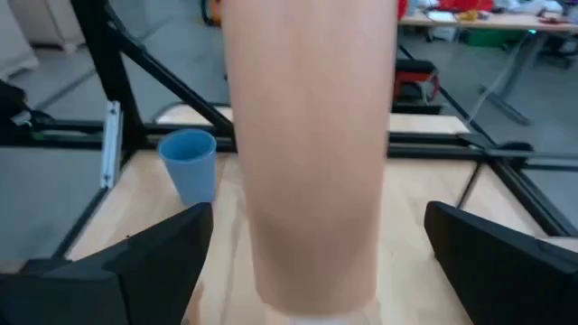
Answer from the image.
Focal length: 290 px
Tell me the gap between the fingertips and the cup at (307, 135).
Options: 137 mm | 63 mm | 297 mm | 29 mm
29 mm
